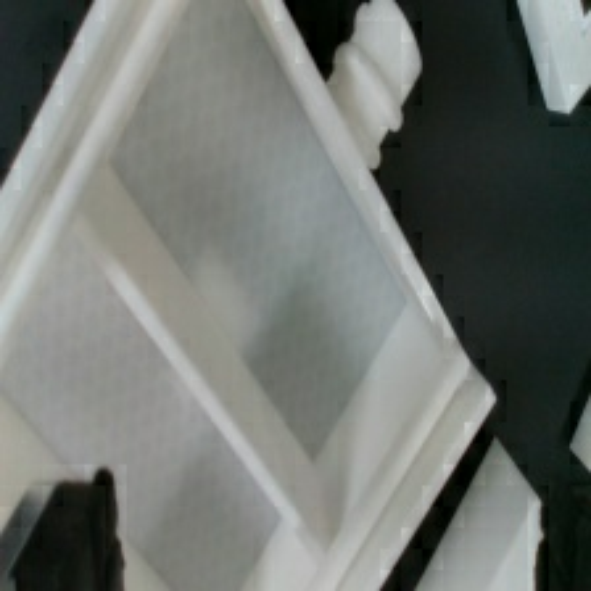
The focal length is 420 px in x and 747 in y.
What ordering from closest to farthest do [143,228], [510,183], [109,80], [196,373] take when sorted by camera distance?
[109,80]
[196,373]
[143,228]
[510,183]

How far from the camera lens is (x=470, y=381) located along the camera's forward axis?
134mm

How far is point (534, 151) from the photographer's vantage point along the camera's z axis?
0.18m

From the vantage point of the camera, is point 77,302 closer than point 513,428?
Yes

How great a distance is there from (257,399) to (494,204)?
113 mm

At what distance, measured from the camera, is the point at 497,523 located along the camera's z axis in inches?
7.31

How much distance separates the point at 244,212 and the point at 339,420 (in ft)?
0.22

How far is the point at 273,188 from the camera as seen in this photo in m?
0.17

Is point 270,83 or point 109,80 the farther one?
point 270,83

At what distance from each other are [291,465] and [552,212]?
0.436 feet

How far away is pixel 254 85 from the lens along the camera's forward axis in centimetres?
15.7

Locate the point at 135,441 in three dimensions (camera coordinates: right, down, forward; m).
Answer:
(-0.068, 0.035, 0.173)

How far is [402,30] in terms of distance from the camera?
0.420 feet

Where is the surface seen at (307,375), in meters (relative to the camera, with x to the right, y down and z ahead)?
(0.003, 0.021, 0.180)

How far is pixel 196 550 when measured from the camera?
0.610 feet

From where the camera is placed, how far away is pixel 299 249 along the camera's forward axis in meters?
0.17

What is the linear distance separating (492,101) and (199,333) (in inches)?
5.14

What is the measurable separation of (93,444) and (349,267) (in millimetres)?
112

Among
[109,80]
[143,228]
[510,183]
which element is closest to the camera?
[109,80]

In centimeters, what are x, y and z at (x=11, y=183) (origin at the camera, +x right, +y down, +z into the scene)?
(-6.6, -1.4, 9.6)

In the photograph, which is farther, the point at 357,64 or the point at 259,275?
the point at 259,275

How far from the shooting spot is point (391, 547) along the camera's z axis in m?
0.13

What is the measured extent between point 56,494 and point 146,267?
6.7cm
